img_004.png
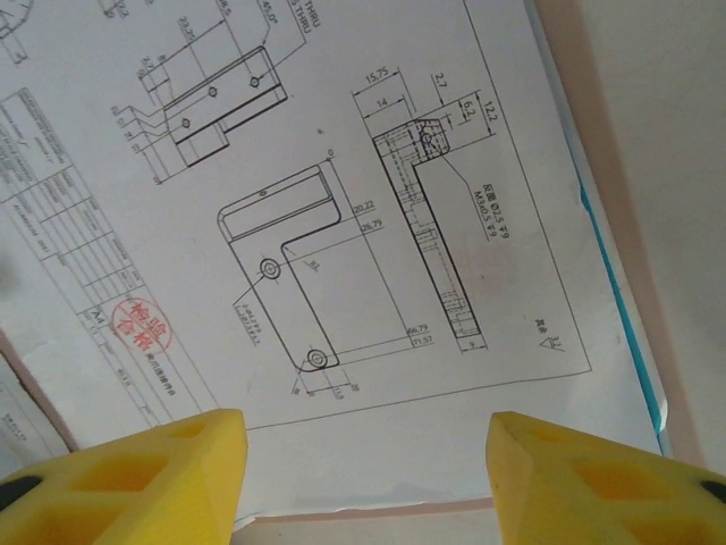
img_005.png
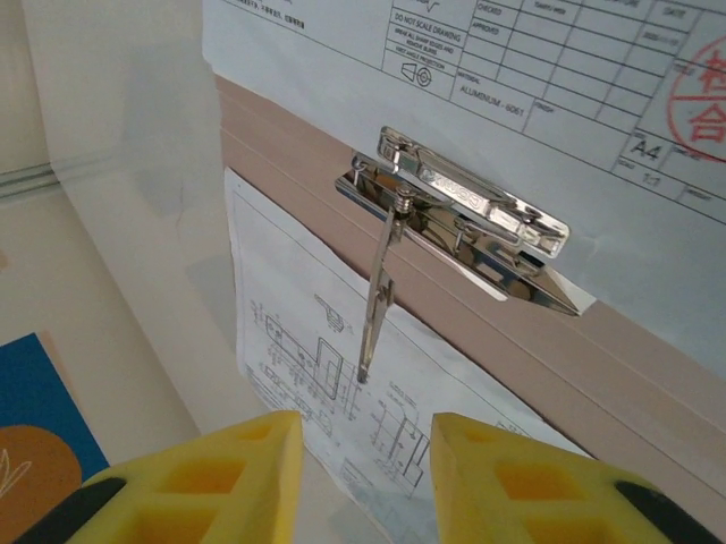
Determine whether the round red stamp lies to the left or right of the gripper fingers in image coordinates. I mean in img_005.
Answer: right
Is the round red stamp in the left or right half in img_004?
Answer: left
